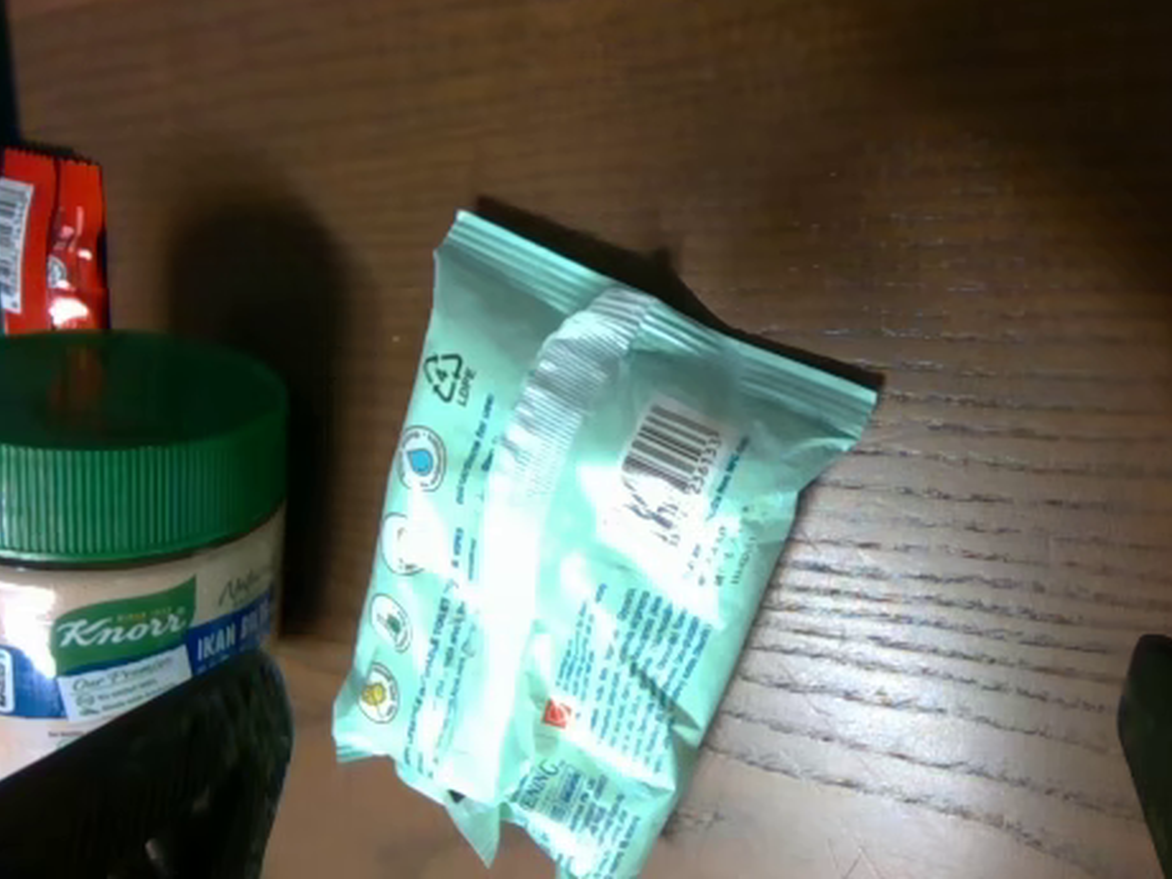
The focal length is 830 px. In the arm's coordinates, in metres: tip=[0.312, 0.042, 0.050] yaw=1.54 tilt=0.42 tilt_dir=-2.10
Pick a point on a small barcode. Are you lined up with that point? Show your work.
Small barcode: pixel (673, 454)
Where the gripper would land: (818, 532)
Gap right in the image ~ -0.022 m
Gap up in the image ~ 0.017 m
Image right, in the arm's axes = (cos(yaw), sin(yaw)) = (cos(1.54), sin(1.54)) = (0.031, 1.000)
Image up, in the arm's axes = (-sin(yaw), cos(yaw)) = (-1.000, 0.031)
Move = gap right * image right + gap up * image up = -0.022 * (0.031, 1.000) + 0.017 * (-1.000, 0.031) = (-0.018, -0.021) m
Goal = tip + move = (0.312, 0.042) + (-0.018, -0.021) = (0.294, 0.021) m
Length of the move = sqrt((-0.018)**2 + (-0.021)**2) = 0.028 m
Lined up (within 0.02 m)? 0.028 >= 0.02, so no
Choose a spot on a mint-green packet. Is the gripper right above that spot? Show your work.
Mint-green packet: pixel (615, 444)
Where the gripper would land: (818, 532)
Gap right in the image ~ -0.033 m
Gap up in the image ~ 0.018 m
Image right, in the arm's axes = (cos(yaw), sin(yaw)) = (cos(1.54), sin(1.54)) = (0.031, 1.000)
Image up, in the arm's axes = (-sin(yaw), cos(yaw)) = (-1.000, 0.031)
Move = gap right * image right + gap up * image up = -0.033 * (0.031, 1.000) + 0.018 * (-1.000, 0.031) = (-0.019, -0.032) m
Goal = tip + move = (0.312, 0.042) + (-0.019, -0.032) = (0.293, 0.010) m
Length of the move = sqrt((-0.019)**2 + (-0.032)**2) = 0.037 m
Lined up (within 0.02 m)? 0.037 >= 0.02, so no
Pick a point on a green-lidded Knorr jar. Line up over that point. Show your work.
Green-lidded Knorr jar: pixel (90, 444)
Where the gripper would land: (818, 532)
Gap right in the image ~ -0.121 m
Gap up in the image ~ 0.016 m
Image right, in the arm's axes = (cos(yaw), sin(yaw)) = (cos(1.54), sin(1.54)) = (0.031, 1.000)
Image up, in the arm's axes = (-sin(yaw), cos(yaw)) = (-1.000, 0.031)
Move = gap right * image right + gap up * image up = -0.121 * (0.031, 1.000) + 0.016 * (-1.000, 0.031) = (-0.020, -0.121) m
Goal = tip + move = (0.312, 0.042) + (-0.020, -0.121) = (0.292, -0.079) m
Length of the move = sqrt((-0.020)**2 + (-0.121)**2) = 0.123 m
Lined up before moving (within 0.02 m)? 0.123 >= 0.02, so no
